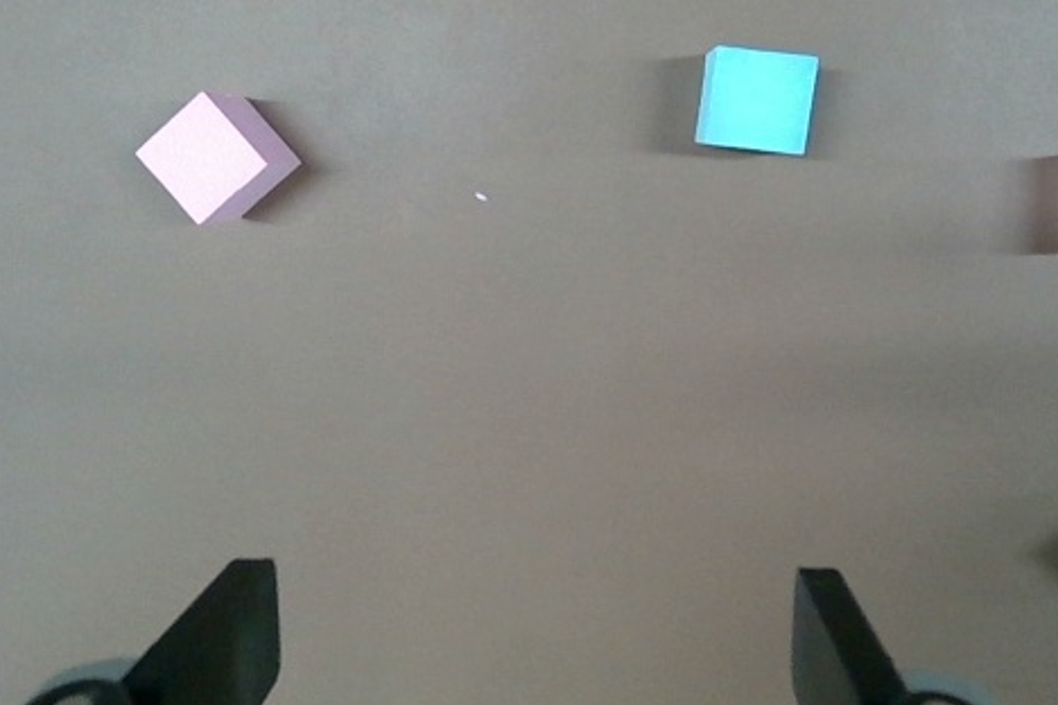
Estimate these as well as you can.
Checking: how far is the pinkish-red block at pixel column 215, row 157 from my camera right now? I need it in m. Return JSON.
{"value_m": 0.541}
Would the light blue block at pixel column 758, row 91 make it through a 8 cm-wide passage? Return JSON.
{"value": true}
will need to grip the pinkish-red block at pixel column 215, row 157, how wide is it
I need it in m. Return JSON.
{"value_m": 0.076}
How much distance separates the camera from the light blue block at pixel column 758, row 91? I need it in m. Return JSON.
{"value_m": 0.527}
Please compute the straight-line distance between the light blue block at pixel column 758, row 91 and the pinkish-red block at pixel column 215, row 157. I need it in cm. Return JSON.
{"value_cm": 33.6}
